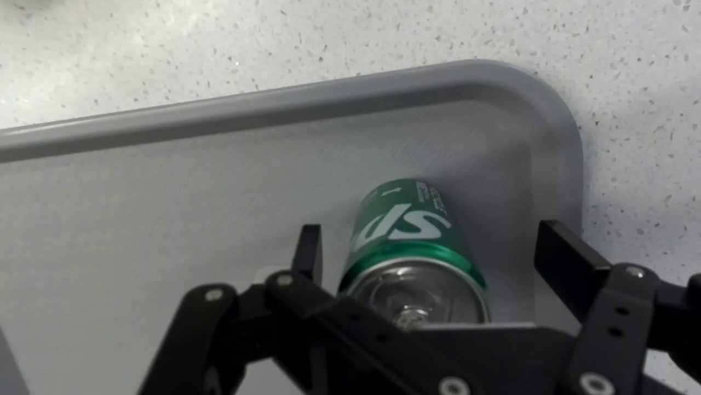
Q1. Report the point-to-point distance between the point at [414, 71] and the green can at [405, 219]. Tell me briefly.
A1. 8.7 centimeters

